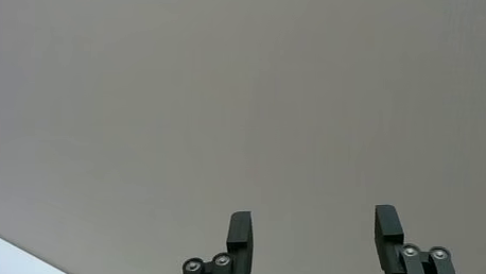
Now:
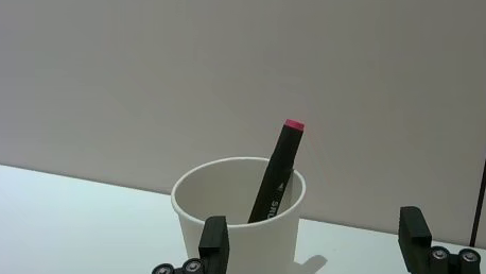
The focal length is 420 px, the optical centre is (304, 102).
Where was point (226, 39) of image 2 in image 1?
[333, 153]
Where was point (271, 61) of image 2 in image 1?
[392, 194]
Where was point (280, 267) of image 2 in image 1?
out of view
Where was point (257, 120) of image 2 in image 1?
out of view
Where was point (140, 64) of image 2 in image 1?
[214, 165]
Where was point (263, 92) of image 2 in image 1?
[373, 238]
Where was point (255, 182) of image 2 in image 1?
out of view
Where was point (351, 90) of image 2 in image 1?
out of view
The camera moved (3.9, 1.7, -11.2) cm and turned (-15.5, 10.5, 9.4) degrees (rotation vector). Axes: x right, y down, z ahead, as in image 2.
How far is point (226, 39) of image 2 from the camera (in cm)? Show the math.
Same point in image 1: (333, 153)
Lens distortion: small
Corrected for the turn = (333, 153) rotated by (15.5, -10.5, -9.4) degrees = (254, 40)
Disparity in x = 254 - 226 = 28 px
Pixels from centre = 254 - 304 = -50 px
Depth = (focal length * move right - pixels from centre * move ahead) / disparity = (420 * 3.9 - (-50) * (-11.2)) / 28 = (1638 - 560) / 28 = 1078 / 28 = 38.5 cm
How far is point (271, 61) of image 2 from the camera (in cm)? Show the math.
Same point in image 1: (392, 194)
Lens distortion: small
Corrected for the turn = (392, 194) rotated by (15.5, -10.5, -9.4) degrees = (317, 70)
Disparity in x = 317 - 271 = 46 px
Pixels from centre = 317 - 304 = 13 px
Depth = (focal length * move right - pixels from centre * move ahead) / disparity = (420 * 3.9 - 13 * (-11.2)) / 46 = (1638 - (-145.6)) / 46 = 1783.6 / 46 = 38.8 cm
